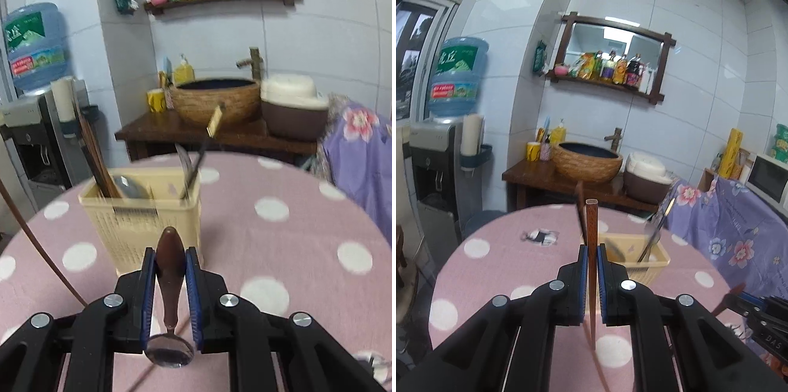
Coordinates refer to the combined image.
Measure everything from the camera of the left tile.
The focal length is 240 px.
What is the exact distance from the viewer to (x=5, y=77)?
0.806m

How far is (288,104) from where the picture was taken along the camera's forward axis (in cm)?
65.0

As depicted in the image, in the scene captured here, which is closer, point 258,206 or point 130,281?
point 130,281

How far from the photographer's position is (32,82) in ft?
2.457

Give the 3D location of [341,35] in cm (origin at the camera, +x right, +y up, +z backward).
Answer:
(71.5, 74.2, -78.7)

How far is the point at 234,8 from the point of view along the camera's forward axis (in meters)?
0.887

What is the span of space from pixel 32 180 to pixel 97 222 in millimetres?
1013

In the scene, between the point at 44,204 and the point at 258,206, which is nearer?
the point at 258,206

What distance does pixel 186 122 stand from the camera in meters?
0.938

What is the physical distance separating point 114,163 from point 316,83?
3.607 ft

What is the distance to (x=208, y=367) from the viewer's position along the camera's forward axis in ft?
0.773

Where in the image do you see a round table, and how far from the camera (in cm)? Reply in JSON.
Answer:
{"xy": [307, 254], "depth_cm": 36.7}

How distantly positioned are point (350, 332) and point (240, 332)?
0.306 metres

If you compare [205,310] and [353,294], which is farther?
[353,294]

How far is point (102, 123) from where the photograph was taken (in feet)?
3.403

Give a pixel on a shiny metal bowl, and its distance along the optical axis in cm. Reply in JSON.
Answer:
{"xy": [169, 352], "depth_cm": 10.4}

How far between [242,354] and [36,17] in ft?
3.682

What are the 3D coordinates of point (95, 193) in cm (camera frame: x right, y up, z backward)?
(-13.3, 0.4, -30.0)

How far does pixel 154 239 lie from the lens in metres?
0.288
